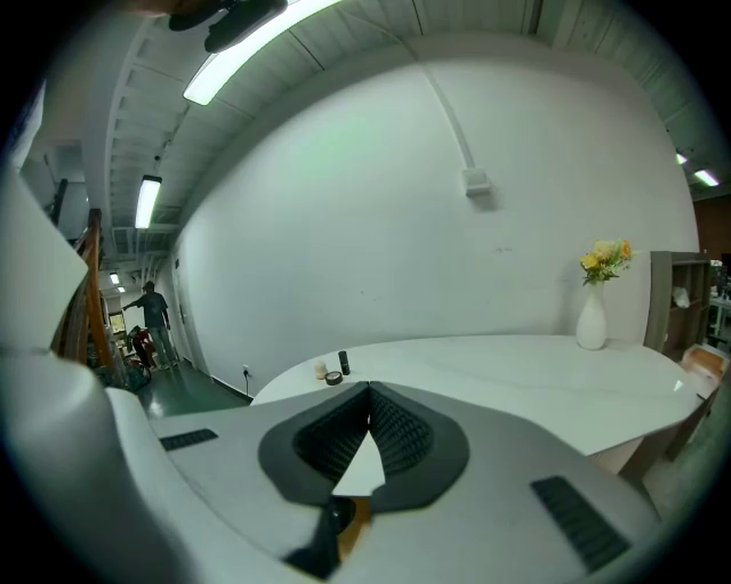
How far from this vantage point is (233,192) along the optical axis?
42.18 inches

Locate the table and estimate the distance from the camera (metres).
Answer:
[515, 366], 0.347 metres

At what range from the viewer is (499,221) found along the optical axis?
51.2 centimetres

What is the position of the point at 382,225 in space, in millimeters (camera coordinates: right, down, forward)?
(62, -293, 680)

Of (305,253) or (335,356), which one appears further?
(305,253)

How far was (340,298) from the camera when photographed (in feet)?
2.617

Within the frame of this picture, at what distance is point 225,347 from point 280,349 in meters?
0.931

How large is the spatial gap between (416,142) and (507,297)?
727 mm

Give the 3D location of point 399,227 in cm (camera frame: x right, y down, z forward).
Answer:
(12.8, -27.5, 65.6)

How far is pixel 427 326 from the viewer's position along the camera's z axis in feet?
2.187

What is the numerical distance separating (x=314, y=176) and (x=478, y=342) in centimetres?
105.5

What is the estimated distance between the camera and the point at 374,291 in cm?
73.3

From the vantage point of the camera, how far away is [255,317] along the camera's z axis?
1.094 meters

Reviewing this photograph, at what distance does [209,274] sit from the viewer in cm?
136.4

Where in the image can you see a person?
(150, 310)

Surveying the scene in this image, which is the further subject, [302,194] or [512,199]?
[302,194]

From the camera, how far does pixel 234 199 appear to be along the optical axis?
1071mm

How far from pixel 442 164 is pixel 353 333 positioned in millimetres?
823

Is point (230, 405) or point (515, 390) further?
point (230, 405)
